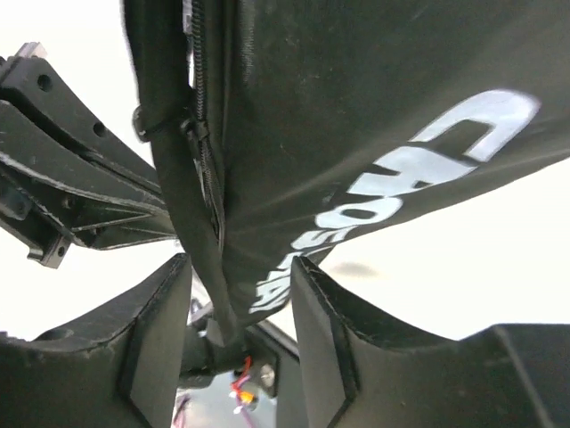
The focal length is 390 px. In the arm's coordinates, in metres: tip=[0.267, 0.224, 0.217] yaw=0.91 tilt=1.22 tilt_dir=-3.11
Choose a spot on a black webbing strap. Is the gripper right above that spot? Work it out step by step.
Black webbing strap: at (157, 39)
Going straight down, the gripper lands at: (522, 230)
Gap right in the image ≈ 0.023 m (measured parallel to the ground, though from here the point appears left of the landing spot)
Gap up in the image ≈ 0.068 m
Image right, in the arm's axes = (cos(yaw), sin(yaw)) = (cos(0.91), sin(0.91)) = (0.614, 0.790)
Image up, in the arm's axes = (-sin(yaw), cos(yaw)) = (-0.790, 0.614)
Move = gap right × image right + gap up × image up = 0.023 × (0.614, 0.790) + 0.068 × (-0.790, 0.614) = (-0.040, 0.060) m
Target = tip + move = (0.267, 0.224) + (-0.040, 0.060) = (0.227, 0.284) m
Distance to move = √((-0.040)² + 0.060²) = 0.072 m
Lined up (within 0.02 m)? 0.072 ≥ 0.02, so no
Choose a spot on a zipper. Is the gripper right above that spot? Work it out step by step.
Zipper: at (199, 135)
Going straight down, the gripper lands at: (522, 230)
Gap right in the image ≈ 0.002 m
Gap up in the image ≈ 0.046 m
Image right, in the arm's axes = (cos(yaw), sin(yaw)) = (cos(0.91), sin(0.91)) = (0.614, 0.790)
Image up, in the arm's axes = (-sin(yaw), cos(yaw)) = (-0.790, 0.614)
Move = gap right × image right + gap up × image up = 0.002 × (0.614, 0.790) + 0.046 × (-0.790, 0.614) = (-0.035, 0.030) m
Target = tip + move = (0.267, 0.224) + (-0.035, 0.030) = (0.232, 0.254) m
Distance to move = √((-0.035)² + 0.030²) = 0.046 m
Lined up (within 0.02 m)? 0.046 ≥ 0.02, so no
